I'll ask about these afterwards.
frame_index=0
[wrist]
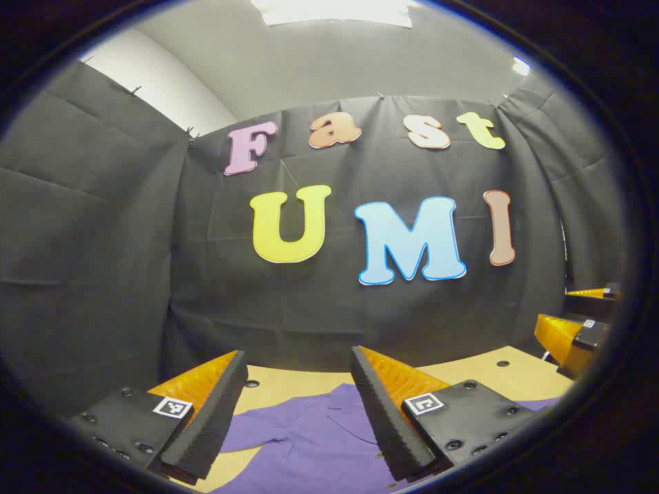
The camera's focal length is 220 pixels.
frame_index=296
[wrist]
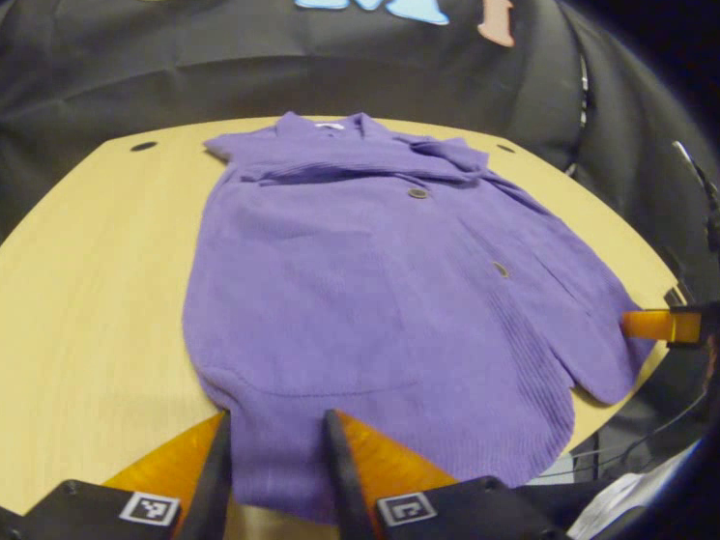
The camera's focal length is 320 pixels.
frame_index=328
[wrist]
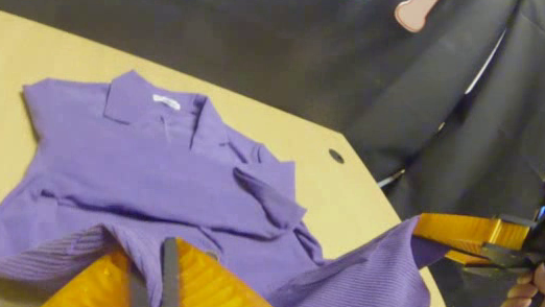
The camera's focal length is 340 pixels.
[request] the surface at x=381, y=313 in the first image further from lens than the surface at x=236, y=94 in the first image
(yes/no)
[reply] No
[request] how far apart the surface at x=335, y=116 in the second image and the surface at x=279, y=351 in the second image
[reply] 753 mm
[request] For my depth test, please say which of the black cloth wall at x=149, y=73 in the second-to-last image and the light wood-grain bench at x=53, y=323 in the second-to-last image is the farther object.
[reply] The black cloth wall
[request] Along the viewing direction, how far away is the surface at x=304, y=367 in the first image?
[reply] 740 mm
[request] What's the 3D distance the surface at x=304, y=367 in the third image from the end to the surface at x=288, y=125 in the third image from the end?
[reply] 1386 mm
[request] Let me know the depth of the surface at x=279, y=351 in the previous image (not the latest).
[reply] 176 mm
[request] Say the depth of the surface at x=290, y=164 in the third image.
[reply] 632 mm
